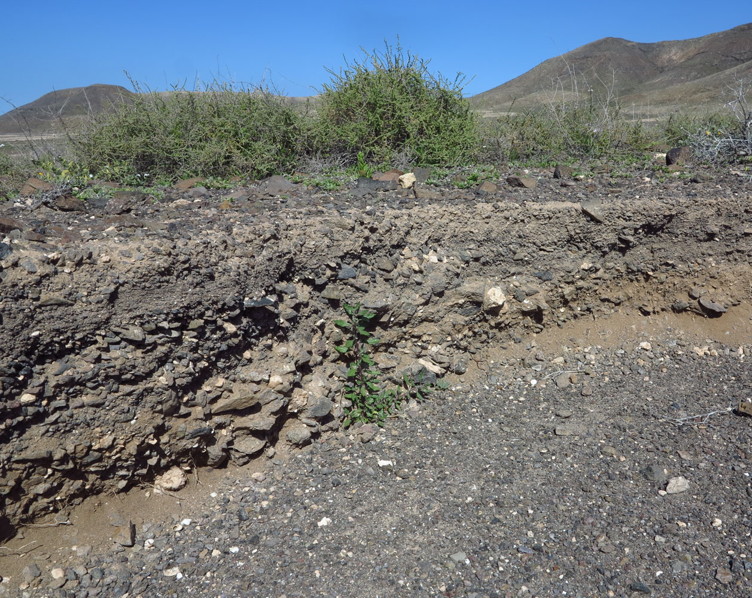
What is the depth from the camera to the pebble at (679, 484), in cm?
293.2
